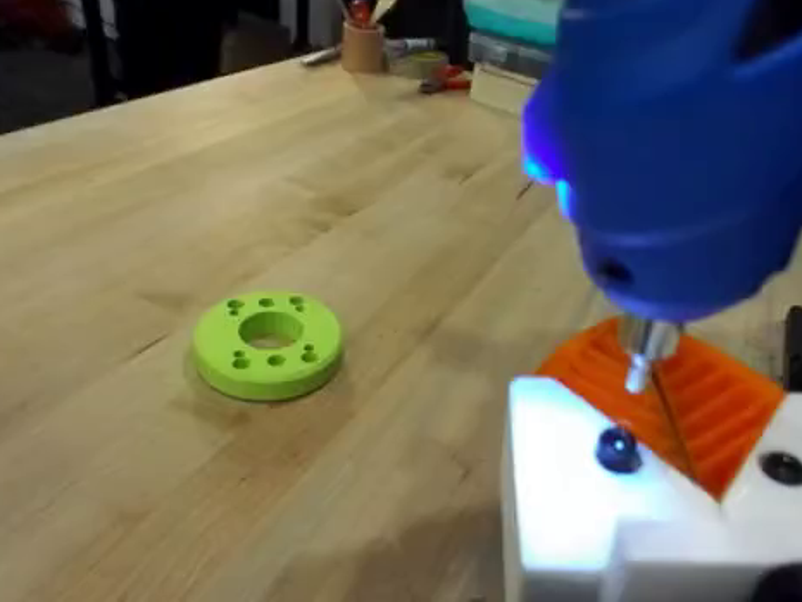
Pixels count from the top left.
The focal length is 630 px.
* **width of the lime-green disc at pixel x=269, y=332 in scene:** 0.09 metres
* **lens-to-lime-green disc at pixel x=269, y=332 distance:** 0.42 metres
